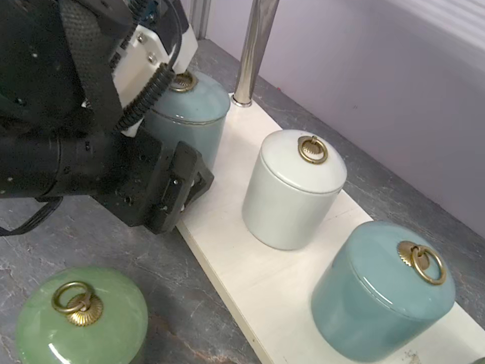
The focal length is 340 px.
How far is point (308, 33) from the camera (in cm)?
59.0
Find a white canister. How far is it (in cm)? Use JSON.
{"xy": [299, 177], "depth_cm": 26.5}
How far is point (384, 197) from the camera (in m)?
0.52
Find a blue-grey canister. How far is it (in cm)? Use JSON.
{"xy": [383, 294], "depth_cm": 21.1}
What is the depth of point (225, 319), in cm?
33.5
